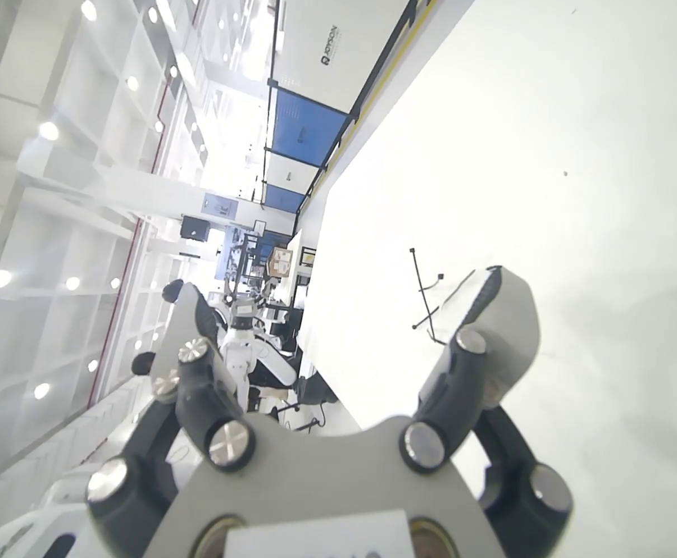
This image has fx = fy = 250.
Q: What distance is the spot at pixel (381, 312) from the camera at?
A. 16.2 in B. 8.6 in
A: A
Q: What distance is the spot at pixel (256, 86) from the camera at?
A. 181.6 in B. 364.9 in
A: A
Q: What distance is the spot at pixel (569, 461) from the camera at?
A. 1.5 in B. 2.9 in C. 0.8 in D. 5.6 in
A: D
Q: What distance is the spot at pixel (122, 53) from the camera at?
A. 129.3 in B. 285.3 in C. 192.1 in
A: A
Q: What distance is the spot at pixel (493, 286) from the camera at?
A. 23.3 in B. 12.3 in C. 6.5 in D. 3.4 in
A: D
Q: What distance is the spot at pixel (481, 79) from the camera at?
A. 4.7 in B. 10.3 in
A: B
